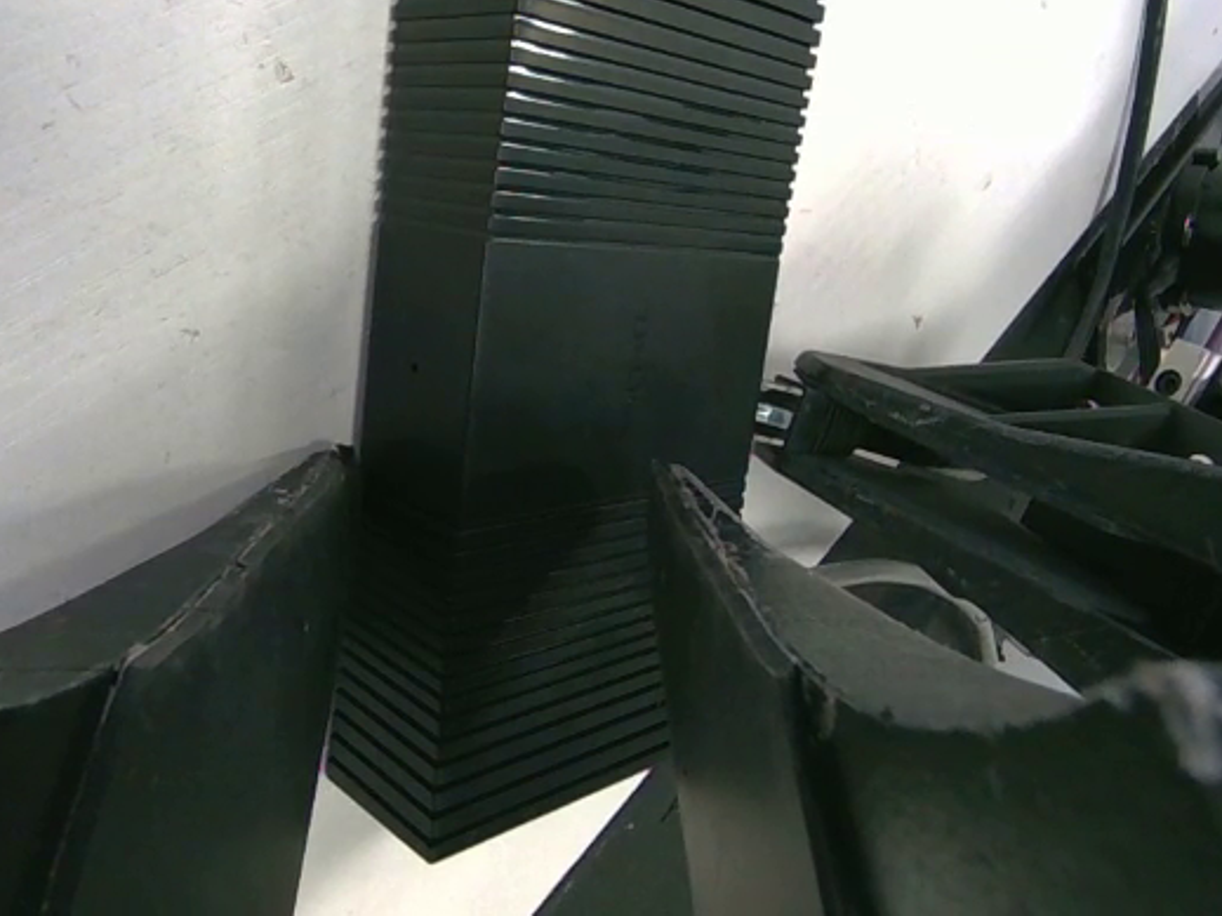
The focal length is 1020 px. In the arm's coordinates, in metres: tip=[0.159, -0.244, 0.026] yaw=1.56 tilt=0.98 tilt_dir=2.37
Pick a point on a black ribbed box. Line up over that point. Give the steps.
Black ribbed box: at (603, 3)
Going straight down, the gripper lands at: (498, 479)
Offset right in the picture: about 0.010 m
Offset up in the picture: about 0.067 m
Picture right, in the arm's axes = (cos(yaw), sin(yaw)) = (cos(1.56), sin(1.56)) = (0.011, 1.000)
Picture up, in the arm's axes = (-sin(yaw), cos(yaw)) = (-1.000, 0.011)
Move = offset right * picture right + offset up * picture up = 0.010 * (0.011, 1.000) + 0.067 * (-1.000, 0.011) = (-0.067, 0.011) m
New position = tip + move = (0.159, -0.244) + (-0.067, 0.011) = (0.092, -0.233) m
Distance to move = sqrt((-0.067)^2 + 0.011^2) = 0.068 m
Already lined up (within 0.02 m)? 0.068 >= 0.02, so no
